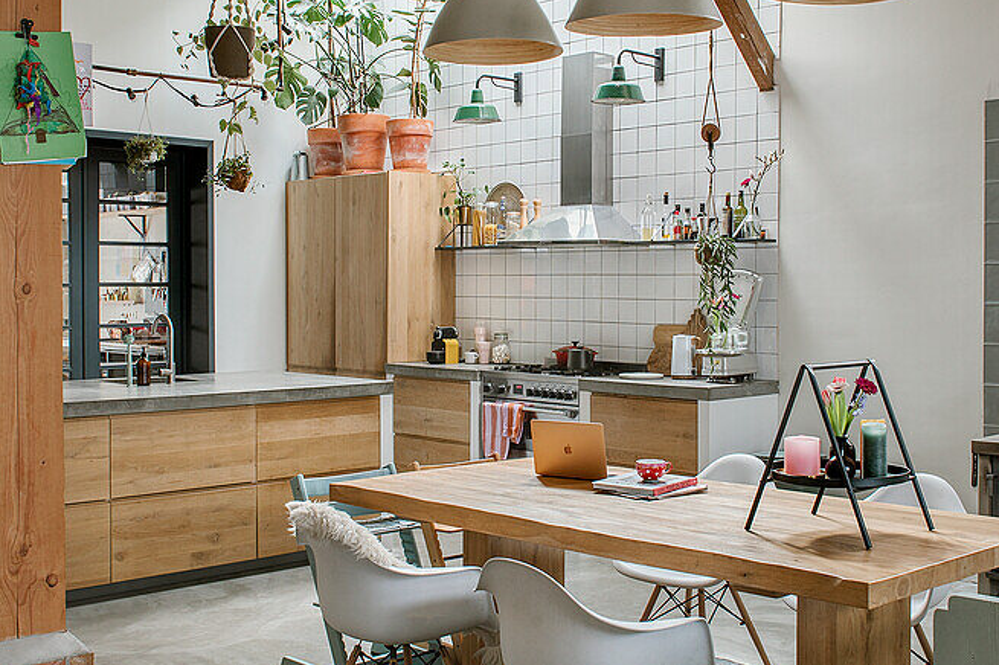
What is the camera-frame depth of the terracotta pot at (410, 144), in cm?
761.7
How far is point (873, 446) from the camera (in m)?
3.13
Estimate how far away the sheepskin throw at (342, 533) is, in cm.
333.6
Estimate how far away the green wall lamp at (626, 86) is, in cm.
630.1
